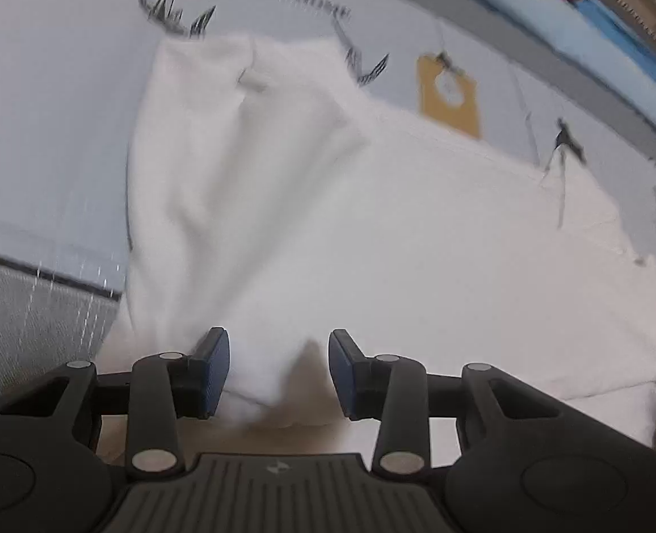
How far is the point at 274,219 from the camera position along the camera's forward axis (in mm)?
209

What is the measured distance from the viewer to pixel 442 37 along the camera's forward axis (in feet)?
1.103

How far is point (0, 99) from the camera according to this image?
0.539 feet

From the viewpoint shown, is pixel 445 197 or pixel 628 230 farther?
pixel 628 230

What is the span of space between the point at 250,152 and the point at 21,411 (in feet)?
0.551

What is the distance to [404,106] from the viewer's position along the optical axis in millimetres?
278

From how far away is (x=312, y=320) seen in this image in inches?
7.97

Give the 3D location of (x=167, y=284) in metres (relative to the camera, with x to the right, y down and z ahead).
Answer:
(-0.071, 0.009, 0.179)

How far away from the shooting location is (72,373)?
3.24 inches

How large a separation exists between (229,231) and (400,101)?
16.2 centimetres

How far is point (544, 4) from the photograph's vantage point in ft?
1.523

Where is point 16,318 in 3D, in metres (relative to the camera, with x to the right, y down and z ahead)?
(-0.133, 0.025, 0.146)

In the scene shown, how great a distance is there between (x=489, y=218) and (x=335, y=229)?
0.122 metres

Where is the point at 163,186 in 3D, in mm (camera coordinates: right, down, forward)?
(-79, -38, 192)

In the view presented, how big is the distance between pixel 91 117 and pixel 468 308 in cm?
23.8

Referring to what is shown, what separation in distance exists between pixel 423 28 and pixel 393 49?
0.206ft

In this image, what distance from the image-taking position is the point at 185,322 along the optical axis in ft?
0.583

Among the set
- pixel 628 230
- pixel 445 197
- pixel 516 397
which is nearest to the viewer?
pixel 516 397

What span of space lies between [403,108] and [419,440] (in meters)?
0.252

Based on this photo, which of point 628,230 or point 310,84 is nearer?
point 310,84

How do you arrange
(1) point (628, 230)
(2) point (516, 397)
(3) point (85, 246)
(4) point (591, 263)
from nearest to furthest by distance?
1. (2) point (516, 397)
2. (3) point (85, 246)
3. (4) point (591, 263)
4. (1) point (628, 230)

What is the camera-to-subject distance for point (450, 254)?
0.252 metres

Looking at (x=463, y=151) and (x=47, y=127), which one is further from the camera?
(x=463, y=151)
